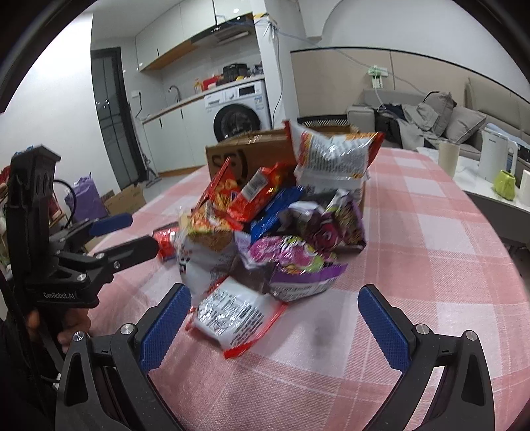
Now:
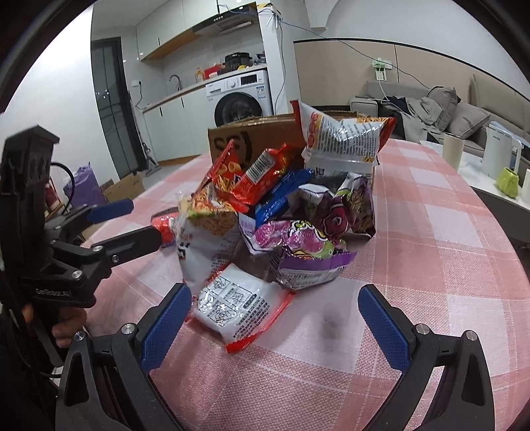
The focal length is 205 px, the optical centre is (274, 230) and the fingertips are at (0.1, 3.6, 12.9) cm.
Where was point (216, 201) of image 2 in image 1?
[214, 219]
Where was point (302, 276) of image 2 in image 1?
[293, 289]
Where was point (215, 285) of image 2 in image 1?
[214, 297]
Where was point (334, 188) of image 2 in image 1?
[325, 204]
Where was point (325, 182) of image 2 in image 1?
[316, 199]
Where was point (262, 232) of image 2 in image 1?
[256, 248]
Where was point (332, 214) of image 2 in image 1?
[322, 229]
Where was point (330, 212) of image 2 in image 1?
[320, 228]
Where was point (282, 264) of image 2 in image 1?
[273, 278]
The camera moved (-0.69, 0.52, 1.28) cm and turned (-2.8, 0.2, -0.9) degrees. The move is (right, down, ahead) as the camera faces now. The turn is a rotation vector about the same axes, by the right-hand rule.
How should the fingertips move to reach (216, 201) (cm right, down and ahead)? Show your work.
Same point in image 1: (214, 219)
Lens distortion: small
Without the rotation = (214, 219) rotated by (2.8, -0.2, 0.9) degrees = (213, 208)
Disparity in y = 208 − 201 = 7 px, too small to triangulate
Depth by eye ≈ 18.0 cm
Right of the camera ≈ -5.3 cm
Down from the camera ≈ -2.6 cm
From the fingertips = (right, down, depth) − fingertips = (-5.3, -2.6, 18.0) − (0.1, 3.6, 12.9) = (-5.4, -6.2, 5.1) cm
Between the fingers? no
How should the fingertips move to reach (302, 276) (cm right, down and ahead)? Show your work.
Same point in image 1: (293, 289)
Lens distortion: small
Without the rotation = (293, 289) rotated by (2.8, -0.2, 0.9) degrees = (291, 279)
Disparity in x = 291 − 302 = -11 px
Pixels from centre = 291 − 274 = 17 px
Depth = (focal length × move right − pixels from centre × move ahead) ÷ disparity = (205 × (-0.69) − 17 × 1.28) ÷ (-11) = (-141.45 − 21.76) ÷ (-11) = -163.21 ÷ (-11) = 14.8 cm
Right of the camera = (x − centre x) × depth ÷ focal length = (302 − 274) × 14.8 ÷ 205 = 2.0 cm
Down from the camera = (y − centre y) × depth ÷ focal length = (276 − 230) × 14.8 ÷ 205 = 3.3 cm
From the fingertips = (right, down, depth) − fingertips = (2.0, 3.3, 14.8) − (0.1, 3.6, 12.9) = (1.9, -0.3, 1.9) cm
Between the fingers? no
